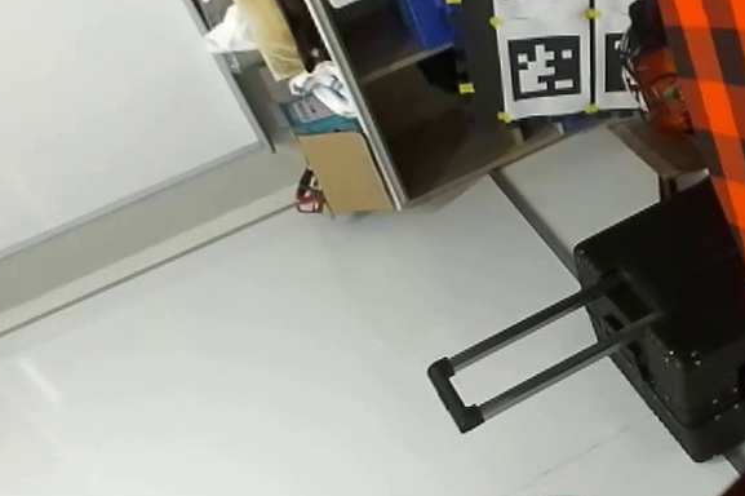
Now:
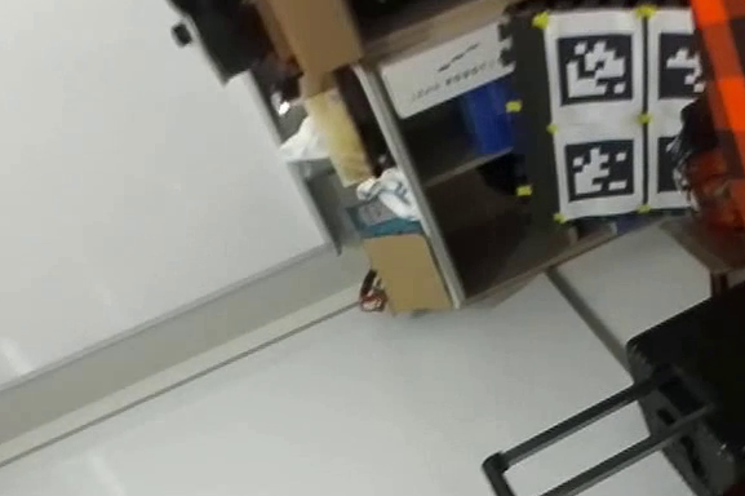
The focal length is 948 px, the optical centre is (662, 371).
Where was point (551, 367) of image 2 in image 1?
[497, 272]
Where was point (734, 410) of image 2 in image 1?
[681, 317]
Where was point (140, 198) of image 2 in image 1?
[55, 89]
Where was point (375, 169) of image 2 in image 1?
[307, 63]
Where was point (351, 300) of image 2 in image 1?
[288, 201]
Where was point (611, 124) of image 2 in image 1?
[556, 19]
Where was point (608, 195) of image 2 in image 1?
[554, 94]
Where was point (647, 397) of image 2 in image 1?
[595, 302]
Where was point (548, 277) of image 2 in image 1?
[492, 178]
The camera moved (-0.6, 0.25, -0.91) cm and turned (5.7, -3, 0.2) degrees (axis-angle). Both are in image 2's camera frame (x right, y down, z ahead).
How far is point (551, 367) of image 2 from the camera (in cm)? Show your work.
Match in image 1: (497, 272)
Lens distortion: small
Corrected for the turn = (497, 272) rotated by (-5.7, 3, -0.2) degrees = (548, 368)
Parallax in x = 548 - 551 = -3 px, too small to triangulate
Estimated depth ~ 258.4 cm
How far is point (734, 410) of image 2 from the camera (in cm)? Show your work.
Match in image 1: (681, 317)
Lens distortion: small
Corrected for the turn = (681, 317) rotated by (-5.7, 3, -0.2) degrees = (731, 411)
Parallax in x = 731 - 734 = -3 px, too small to triangulate
Estimated depth ~ 176.9 cm
